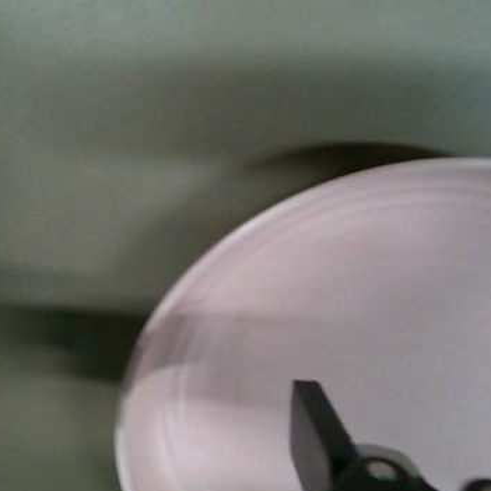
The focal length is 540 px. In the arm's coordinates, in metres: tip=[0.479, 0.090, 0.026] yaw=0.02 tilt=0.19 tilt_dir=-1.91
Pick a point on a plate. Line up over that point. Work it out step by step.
Plate: at (437, 288)
Where the gripper would land: (141, 376)
Gap right in the image ≈ 0.099 m
Gap up in the image ≈ 0.027 m
Image right, in the arm's axes = (cos(yaw), sin(yaw)) = (cos(0.02), sin(0.02)) = (1.000, 0.020)
Image up, in the arm's axes = (-sin(yaw), cos(yaw)) = (-0.020, 1.000)
Move = gap right × image right + gap up × image up = 0.099 × (1.000, 0.020) + 0.027 × (-0.020, 1.000) = (0.098, 0.029) m
Goal = tip + move = (0.479, 0.090) + (0.098, 0.029) = (0.577, 0.119) m
Distance to move = √(0.098² + 0.029²) = 0.102 m
Lined up before the move (within 0.02 m)? 0.102 ≥ 0.02, so no
